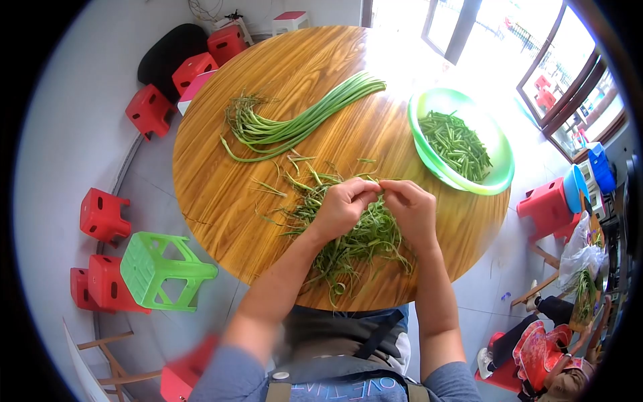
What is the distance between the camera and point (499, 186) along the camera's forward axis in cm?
30.3

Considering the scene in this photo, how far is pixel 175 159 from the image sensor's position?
466 mm

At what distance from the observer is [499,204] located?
39.3 centimetres

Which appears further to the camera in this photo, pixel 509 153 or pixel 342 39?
pixel 342 39

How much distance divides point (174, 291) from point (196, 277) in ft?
0.609

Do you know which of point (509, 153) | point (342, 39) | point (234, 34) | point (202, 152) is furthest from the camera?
point (234, 34)

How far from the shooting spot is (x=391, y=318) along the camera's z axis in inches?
18.42

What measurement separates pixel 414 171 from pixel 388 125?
0.431ft

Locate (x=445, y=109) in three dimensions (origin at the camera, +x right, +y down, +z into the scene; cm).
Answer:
(32.7, -26.9, 44.9)

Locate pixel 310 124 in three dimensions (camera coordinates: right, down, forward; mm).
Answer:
(-39, -191, 450)

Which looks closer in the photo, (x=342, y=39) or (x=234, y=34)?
(x=342, y=39)

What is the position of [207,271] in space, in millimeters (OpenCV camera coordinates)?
(-590, 318, 856)

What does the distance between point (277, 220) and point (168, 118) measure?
1.698m

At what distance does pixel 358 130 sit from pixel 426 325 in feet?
1.429

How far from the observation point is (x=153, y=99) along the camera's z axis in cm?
101.1

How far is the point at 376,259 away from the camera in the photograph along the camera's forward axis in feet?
1.198

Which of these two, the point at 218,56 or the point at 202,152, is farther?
the point at 218,56

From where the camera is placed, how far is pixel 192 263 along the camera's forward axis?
795 mm

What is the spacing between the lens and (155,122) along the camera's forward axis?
3.639ft

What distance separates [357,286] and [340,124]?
359 mm

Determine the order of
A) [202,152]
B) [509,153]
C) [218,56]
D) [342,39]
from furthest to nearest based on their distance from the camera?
[218,56]
[342,39]
[202,152]
[509,153]

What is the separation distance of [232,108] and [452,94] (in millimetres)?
585

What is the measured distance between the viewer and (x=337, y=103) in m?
0.460
